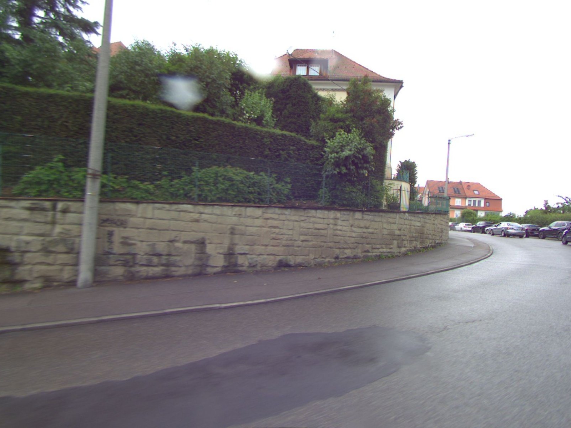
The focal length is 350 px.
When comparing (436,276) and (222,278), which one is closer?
(222,278)

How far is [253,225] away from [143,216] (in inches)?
115

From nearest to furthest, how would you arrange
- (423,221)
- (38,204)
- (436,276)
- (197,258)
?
(38,204)
(197,258)
(436,276)
(423,221)

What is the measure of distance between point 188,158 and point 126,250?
9.27ft

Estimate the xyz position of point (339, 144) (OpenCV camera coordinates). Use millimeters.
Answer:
(1749, -2175, 11421)

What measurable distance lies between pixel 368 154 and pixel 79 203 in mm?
8579

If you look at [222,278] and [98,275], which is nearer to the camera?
[98,275]

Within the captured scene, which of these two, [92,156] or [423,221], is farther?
[423,221]

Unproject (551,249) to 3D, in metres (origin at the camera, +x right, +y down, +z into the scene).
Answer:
(14.20, 1.79, 18.65)

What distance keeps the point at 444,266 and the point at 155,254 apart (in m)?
9.12

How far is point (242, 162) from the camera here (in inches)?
411

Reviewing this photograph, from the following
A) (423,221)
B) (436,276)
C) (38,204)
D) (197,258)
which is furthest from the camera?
(423,221)

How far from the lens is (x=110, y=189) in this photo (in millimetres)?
8349

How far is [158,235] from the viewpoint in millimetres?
8470

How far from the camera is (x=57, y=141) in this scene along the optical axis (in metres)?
8.01

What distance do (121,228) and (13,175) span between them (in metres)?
2.51

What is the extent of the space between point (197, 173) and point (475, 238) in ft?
72.0

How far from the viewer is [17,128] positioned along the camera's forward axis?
304 inches

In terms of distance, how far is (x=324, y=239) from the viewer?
1153 centimetres

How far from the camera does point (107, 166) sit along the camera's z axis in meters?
8.51

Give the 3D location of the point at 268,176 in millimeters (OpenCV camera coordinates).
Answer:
(-506, -1094, 10574)

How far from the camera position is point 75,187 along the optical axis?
804 cm

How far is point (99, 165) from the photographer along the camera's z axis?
835 cm
